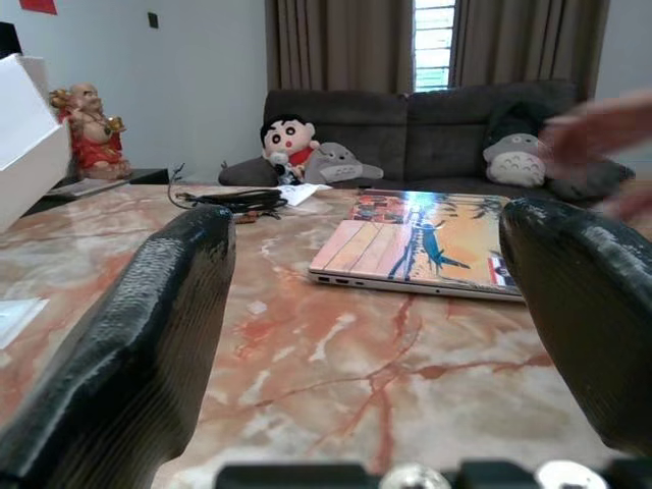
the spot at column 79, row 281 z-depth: 48.7 cm
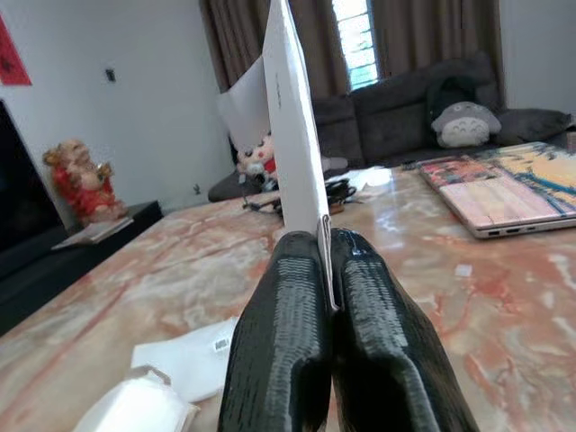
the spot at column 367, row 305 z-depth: 6.2 cm
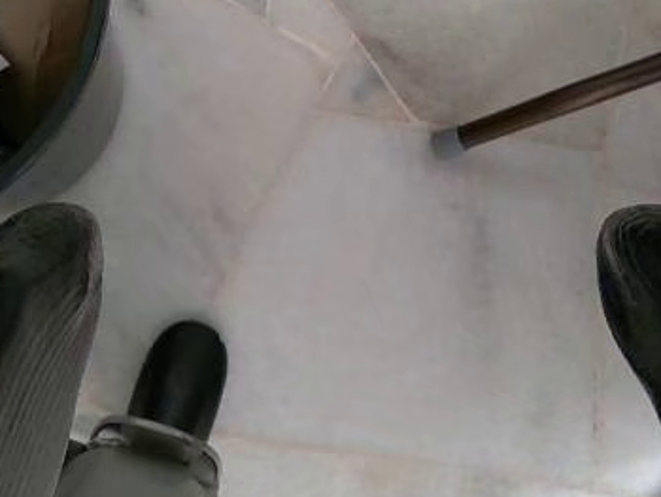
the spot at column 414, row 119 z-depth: 69.6 cm
